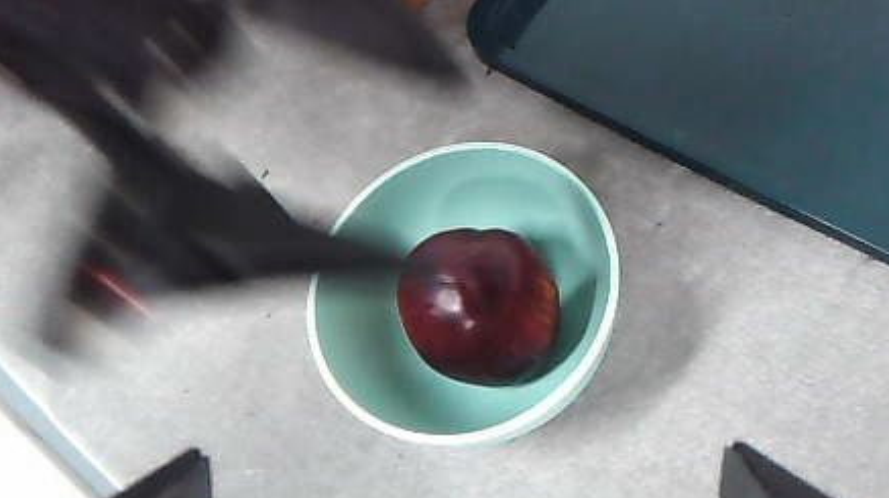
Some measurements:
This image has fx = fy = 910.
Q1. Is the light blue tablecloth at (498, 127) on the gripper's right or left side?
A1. This image doesn't seem to have a light blue tablecloth in it.

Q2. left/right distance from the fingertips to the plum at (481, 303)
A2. Right by 0.5 cm.

